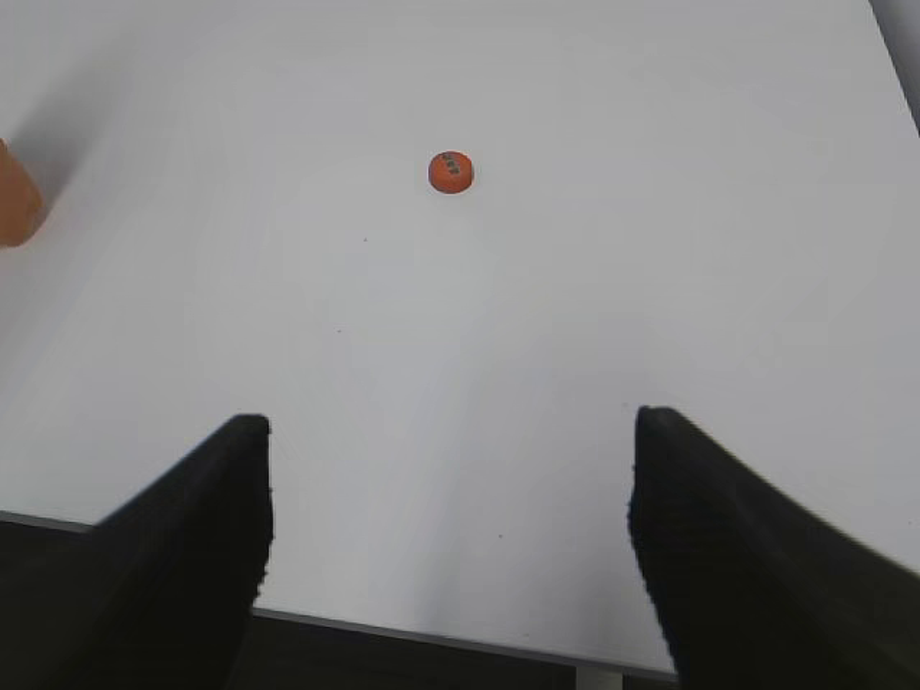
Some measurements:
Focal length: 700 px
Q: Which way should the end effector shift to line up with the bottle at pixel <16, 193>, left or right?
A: left
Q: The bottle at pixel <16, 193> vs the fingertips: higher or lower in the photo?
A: higher
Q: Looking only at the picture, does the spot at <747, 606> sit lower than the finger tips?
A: yes
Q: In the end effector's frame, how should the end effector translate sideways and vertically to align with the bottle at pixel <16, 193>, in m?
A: 0.258 to the left; 0.035 down
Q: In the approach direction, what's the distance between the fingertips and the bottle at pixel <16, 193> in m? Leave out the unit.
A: 0.328
